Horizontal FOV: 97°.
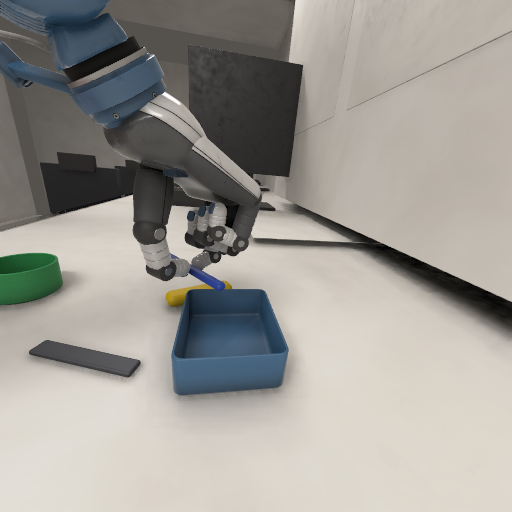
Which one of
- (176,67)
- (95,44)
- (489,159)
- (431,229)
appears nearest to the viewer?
(95,44)

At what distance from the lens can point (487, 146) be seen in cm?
39.0

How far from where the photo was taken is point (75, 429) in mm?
197

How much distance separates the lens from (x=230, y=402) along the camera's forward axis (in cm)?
23.2

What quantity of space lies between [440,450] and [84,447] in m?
0.310

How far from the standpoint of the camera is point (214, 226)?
23.5 centimetres

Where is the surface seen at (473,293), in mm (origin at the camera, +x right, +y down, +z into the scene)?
(519, 89, 540)

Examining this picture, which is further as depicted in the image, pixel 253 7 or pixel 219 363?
pixel 253 7

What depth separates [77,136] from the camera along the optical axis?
15.230ft

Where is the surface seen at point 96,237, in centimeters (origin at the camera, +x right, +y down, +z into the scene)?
(-48.0, -5.6, 68.1)

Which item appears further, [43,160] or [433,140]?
[43,160]

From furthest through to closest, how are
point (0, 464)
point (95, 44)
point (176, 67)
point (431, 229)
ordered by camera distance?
point (176, 67) > point (431, 229) > point (0, 464) > point (95, 44)

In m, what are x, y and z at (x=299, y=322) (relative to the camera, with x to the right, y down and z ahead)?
(0.071, 0.109, 0.371)

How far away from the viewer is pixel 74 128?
458.9 centimetres

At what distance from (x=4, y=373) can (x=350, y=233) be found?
3.234 ft

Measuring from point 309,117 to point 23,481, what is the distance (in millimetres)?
1439

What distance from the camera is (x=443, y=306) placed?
0.466m

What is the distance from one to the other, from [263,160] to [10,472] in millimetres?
1535

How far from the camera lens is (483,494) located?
0.588 feet

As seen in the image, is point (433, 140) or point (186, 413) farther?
point (433, 140)

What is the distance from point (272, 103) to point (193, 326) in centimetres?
146.5

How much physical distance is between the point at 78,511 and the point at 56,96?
21.360 feet

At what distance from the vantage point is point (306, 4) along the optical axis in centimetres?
130.0
